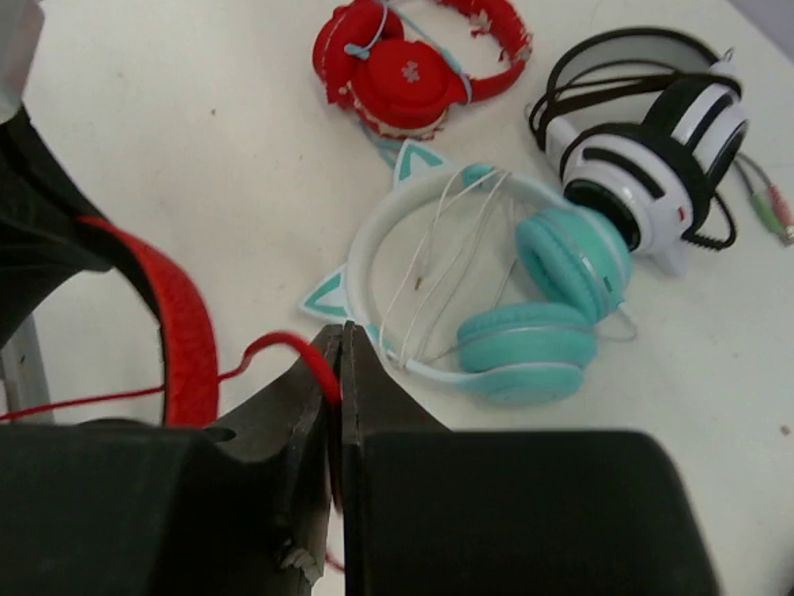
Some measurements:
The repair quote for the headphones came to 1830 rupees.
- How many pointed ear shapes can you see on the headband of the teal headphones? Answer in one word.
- Two
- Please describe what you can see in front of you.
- Several headphones are lying on a white surface: a red pair with worn, peeling padding, a teal and white pair with cat ears, and a white and black headset. In the foreground, my dark gripper jaws are pinching a red cable, with a curved red and black object to the left.
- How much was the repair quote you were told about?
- The repair quote was 1830 rupees.
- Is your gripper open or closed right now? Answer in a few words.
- Closed, pinching a red cable.
- Looking down the gripper's axis, how far ahead of the tips is the white-and-black headset at [658, 147]? Reply in plain English.
- The fingertips would draw level with the white-and-black headset at [658, 147] after a forward move of 199 mm.
